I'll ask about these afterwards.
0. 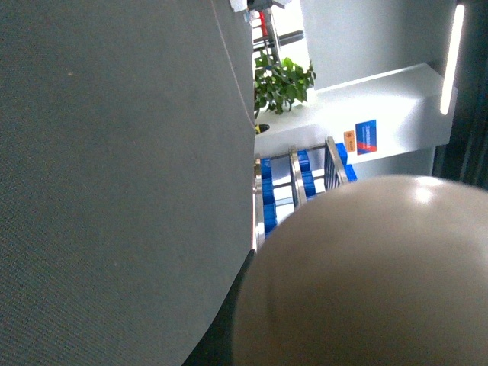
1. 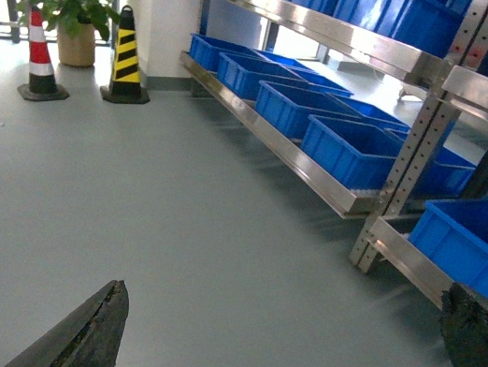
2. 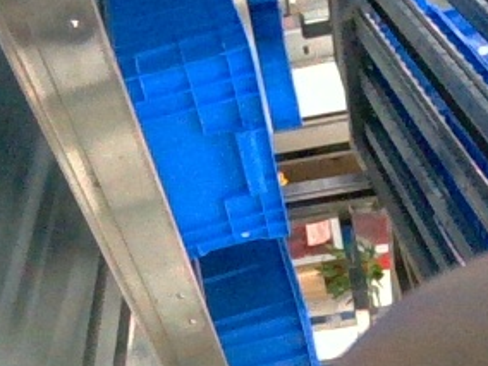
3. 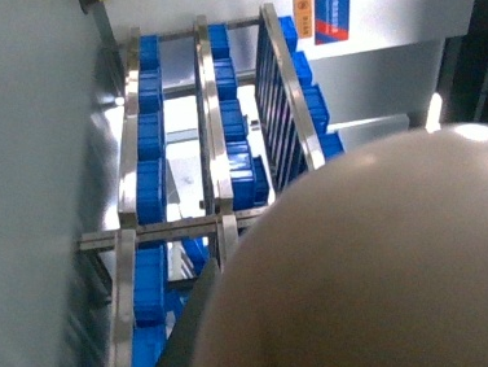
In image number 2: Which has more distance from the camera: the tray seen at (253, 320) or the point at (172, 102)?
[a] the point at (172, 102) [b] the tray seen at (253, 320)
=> b
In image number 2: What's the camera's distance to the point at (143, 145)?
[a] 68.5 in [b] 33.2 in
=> b
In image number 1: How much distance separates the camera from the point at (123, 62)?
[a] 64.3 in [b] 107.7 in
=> b
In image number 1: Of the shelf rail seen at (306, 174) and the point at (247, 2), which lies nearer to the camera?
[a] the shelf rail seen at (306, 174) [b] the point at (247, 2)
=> a
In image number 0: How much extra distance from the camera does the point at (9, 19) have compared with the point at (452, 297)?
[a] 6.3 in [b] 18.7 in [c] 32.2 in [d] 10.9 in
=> a
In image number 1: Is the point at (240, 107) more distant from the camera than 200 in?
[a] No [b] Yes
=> a
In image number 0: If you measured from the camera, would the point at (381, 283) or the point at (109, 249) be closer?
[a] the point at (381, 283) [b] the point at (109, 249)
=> a
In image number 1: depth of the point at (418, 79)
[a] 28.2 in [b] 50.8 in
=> b
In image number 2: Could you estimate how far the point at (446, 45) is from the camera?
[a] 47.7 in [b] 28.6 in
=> a
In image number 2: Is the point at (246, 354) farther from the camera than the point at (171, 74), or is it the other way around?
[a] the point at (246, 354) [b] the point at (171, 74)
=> a
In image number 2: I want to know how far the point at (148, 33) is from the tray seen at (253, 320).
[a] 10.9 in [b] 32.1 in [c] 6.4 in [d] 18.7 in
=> d
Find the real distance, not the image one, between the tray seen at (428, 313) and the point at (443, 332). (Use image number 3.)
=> 0.1 in
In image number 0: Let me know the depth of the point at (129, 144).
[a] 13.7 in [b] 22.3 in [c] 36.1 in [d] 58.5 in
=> a
